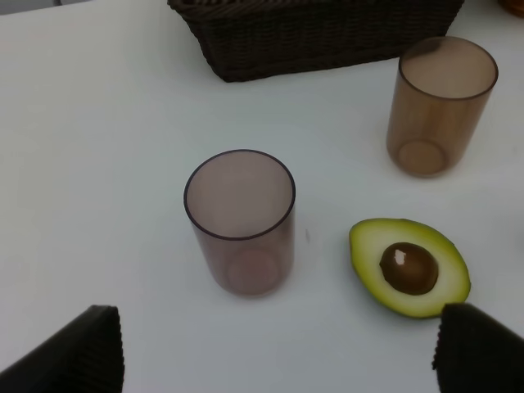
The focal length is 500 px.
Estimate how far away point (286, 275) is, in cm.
38.4
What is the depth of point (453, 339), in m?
0.11
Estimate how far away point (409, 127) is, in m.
0.39
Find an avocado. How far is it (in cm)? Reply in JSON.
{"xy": [408, 265], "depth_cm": 34.1}
